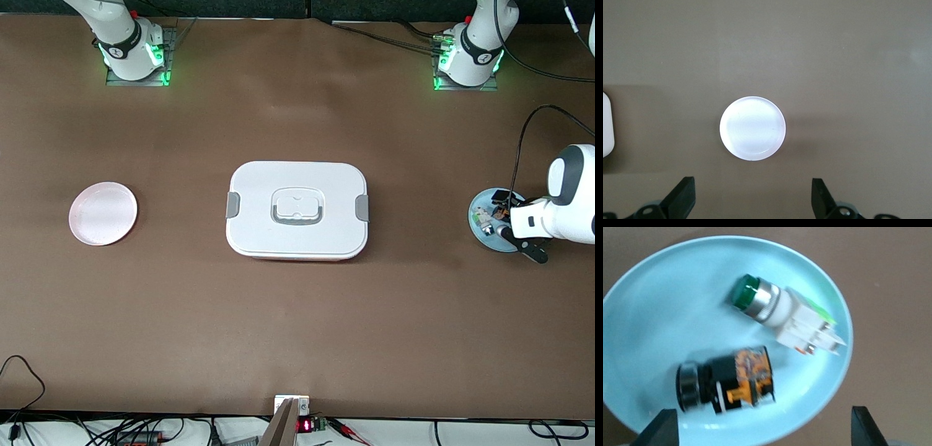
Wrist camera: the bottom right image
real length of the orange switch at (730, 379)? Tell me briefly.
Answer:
Somewhere around 67 millimeters.
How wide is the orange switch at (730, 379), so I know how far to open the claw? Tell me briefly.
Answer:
I'd estimate 39 millimeters.
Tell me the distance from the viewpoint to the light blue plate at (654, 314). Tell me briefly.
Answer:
The camera is 201 millimeters from the light blue plate at (654, 314).
